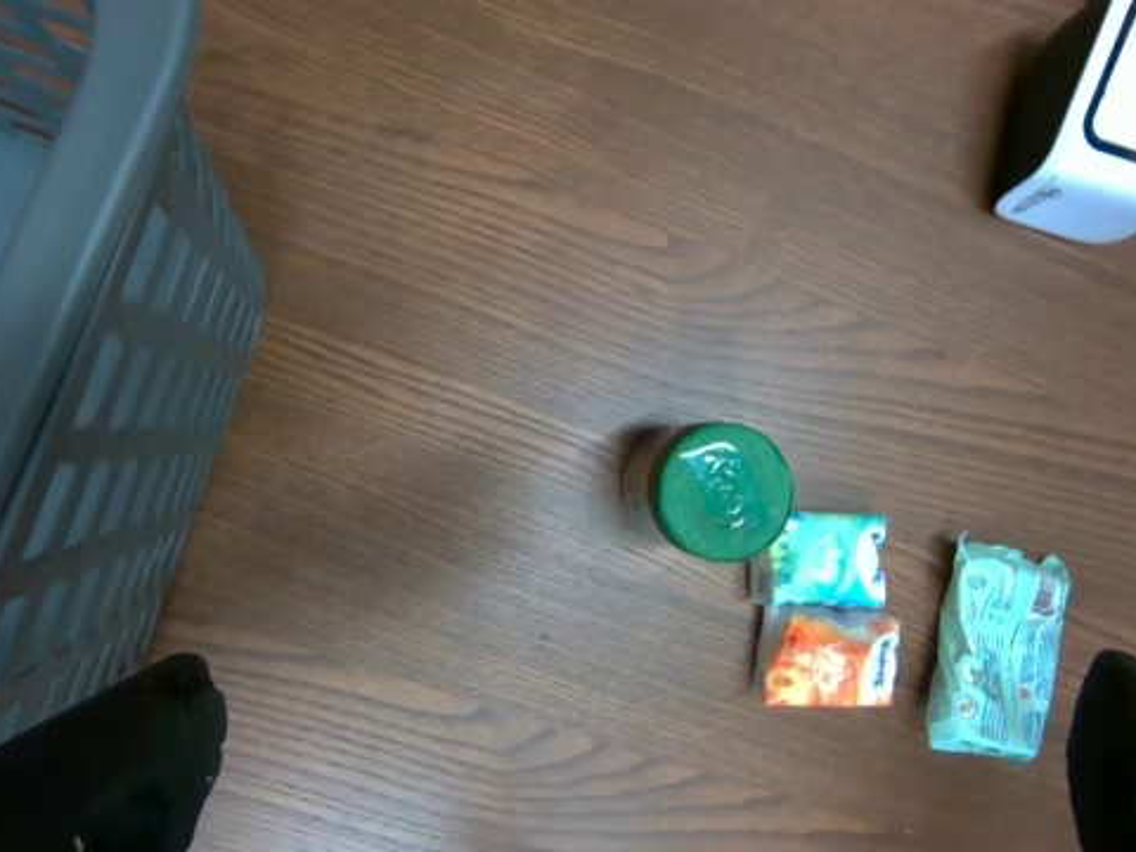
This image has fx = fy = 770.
Q1. What's the real length of the packet near column 1009, row 592, longest dimension, in cm? A rough figure will do.
A1. 12

Q2. In three-dimensional space, how far apart are the packet near column 1009, row 592 and the grey plastic basket near column 53, row 287, in cm? A rough figure will do.
A2. 48

Q3. What's the depth of the packet near column 1009, row 592 in this frame, in cm? A rough figure will do.
A3. 45

